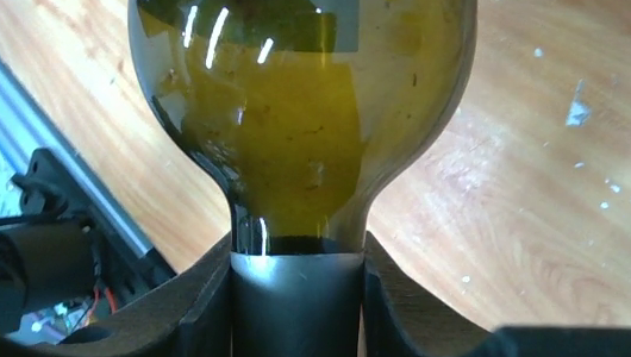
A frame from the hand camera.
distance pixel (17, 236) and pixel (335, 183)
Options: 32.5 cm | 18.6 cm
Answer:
32.5 cm
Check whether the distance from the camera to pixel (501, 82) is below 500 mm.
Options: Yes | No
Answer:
Yes
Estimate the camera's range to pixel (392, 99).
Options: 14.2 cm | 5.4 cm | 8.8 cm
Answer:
8.8 cm
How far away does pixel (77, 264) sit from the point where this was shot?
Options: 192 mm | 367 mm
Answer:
367 mm
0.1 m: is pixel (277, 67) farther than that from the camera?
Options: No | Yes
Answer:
No
